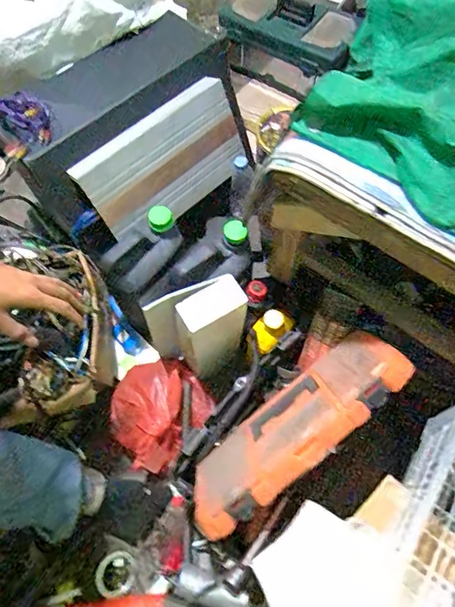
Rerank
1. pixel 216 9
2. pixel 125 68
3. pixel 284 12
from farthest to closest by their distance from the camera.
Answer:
pixel 216 9
pixel 284 12
pixel 125 68

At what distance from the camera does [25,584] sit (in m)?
0.859

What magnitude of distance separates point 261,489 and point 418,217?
44.2 centimetres

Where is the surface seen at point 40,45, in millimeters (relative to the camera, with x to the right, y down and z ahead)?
(-397, -550, 834)

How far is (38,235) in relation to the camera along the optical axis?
1133 mm

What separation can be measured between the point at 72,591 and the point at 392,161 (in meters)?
0.920

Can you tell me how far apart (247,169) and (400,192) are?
0.555 meters

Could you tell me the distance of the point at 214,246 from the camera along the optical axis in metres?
0.843

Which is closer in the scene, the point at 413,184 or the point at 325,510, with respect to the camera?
the point at 413,184

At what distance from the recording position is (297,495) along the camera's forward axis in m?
0.794

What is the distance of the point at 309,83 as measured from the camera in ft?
4.060

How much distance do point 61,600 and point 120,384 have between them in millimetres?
385

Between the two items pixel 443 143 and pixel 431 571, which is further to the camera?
pixel 431 571

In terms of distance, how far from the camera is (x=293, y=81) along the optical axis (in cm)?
128.6

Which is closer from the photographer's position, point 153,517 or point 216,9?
point 153,517

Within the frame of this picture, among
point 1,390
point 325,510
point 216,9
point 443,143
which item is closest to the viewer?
point 443,143

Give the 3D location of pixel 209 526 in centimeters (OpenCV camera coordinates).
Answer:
(-2.8, 32.1, 68.9)

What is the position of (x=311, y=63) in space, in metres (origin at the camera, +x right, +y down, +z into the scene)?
(0.249, -0.719, 1.197)

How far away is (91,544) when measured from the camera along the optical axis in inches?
35.55

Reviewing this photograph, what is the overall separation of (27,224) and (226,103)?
2.077ft

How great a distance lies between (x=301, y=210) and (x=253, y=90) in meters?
0.995

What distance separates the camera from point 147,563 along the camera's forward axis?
2.928 ft

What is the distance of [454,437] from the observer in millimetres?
682
